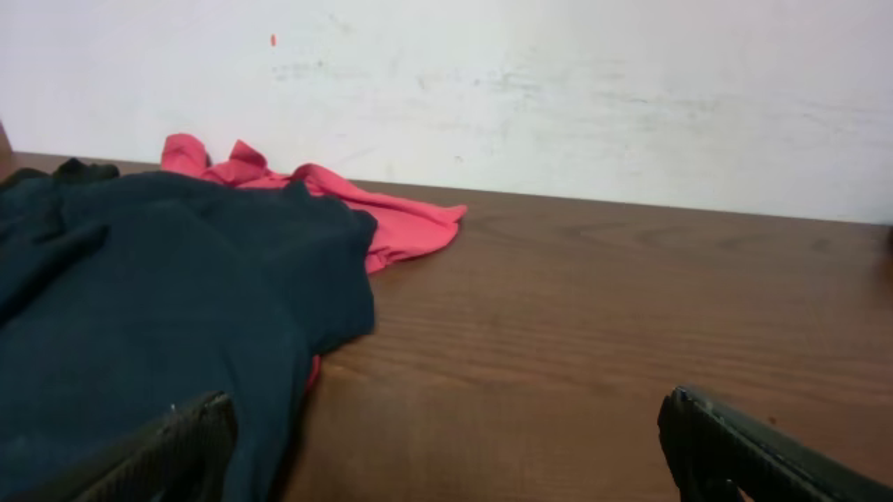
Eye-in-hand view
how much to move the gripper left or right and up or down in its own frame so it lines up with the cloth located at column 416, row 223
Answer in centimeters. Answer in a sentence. The in-plane displacement from the gripper axis to the cloth located at column 416, row 223 amounts to 3.8 cm left and 12.2 cm down.
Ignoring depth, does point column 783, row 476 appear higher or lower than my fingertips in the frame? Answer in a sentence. In the frame, point column 783, row 476 appears lower than the fingertips.
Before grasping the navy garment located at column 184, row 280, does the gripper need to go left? yes
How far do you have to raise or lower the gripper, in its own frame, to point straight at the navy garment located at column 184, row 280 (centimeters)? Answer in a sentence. For the arm to point straight at the navy garment located at column 184, row 280, its up/down shift in gripper coordinates is 7.2 cm down.
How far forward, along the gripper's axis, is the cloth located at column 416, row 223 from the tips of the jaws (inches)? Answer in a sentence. The forward offset of the cloth located at column 416, row 223 from the gripper's fingertips along the gripper's pointing direction is 15.7 in.
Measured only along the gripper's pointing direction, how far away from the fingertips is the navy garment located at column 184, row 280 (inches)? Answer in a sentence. For the fingertips to be even with the navy garment located at column 184, row 280, the arm must advance 7.1 in.
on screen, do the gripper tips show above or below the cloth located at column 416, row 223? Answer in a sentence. In the picture, the gripper tips are below the cloth located at column 416, row 223.
